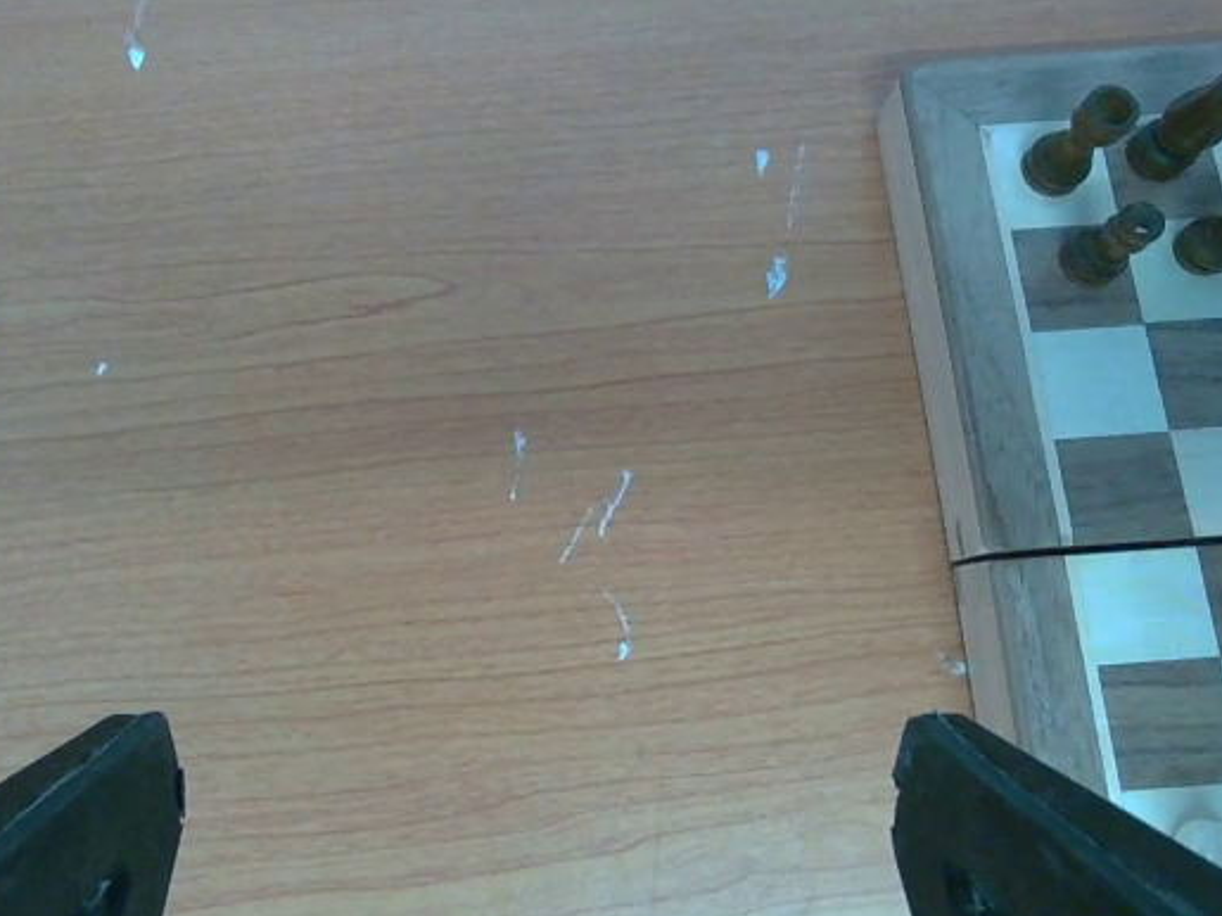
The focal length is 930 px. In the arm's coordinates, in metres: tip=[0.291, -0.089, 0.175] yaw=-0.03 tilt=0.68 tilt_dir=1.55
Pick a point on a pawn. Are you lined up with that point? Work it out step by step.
Pawn: at (1095, 252)
Going straight down, the gripper lands at: (544, 710)
Offset right in the picture: about 0.146 m
Offset up in the picture: about 0.116 m
Picture right, in the arm's axes = (cos(yaw), sin(yaw)) = (cos(-0.03), sin(-0.03)) = (1.000, -0.030)
Picture up, in the arm's axes = (-sin(yaw), cos(yaw)) = (0.030, 1.000)
Move = offset right * picture right + offset up * picture up = 0.146 * (1.000, -0.030) + 0.116 * (0.030, 1.000) = (0.149, 0.112) m
Target = tip + move = (0.291, -0.089) + (0.149, 0.112) = (0.440, 0.023) m
Length of the move = sqrt(0.149^2 + 0.112^2) = 0.186 m
Lined up (within 0.02 m)? 0.186 >= 0.02, so no
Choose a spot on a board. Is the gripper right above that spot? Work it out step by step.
Board: at (1116, 421)
Going straight down, the gripper lands at: (544, 710)
Offset right in the picture: about 0.151 m
Offset up in the picture: about 0.074 m
Picture right, in the arm's axes = (cos(yaw), sin(yaw)) = (cos(-0.03), sin(-0.03)) = (1.000, -0.030)
Picture up, in the arm's axes = (-sin(yaw), cos(yaw)) = (0.030, 1.000)
Move = offset right * picture right + offset up * picture up = 0.151 * (1.000, -0.030) + 0.074 * (0.030, 1.000) = (0.153, 0.069) m
Target = tip + move = (0.291, -0.089) + (0.153, 0.069) = (0.444, -0.020) m
Length of the move = sqrt(0.153^2 + 0.069^2) = 0.168 m
Lined up (within 0.02 m)? 0.168 >= 0.02, so no
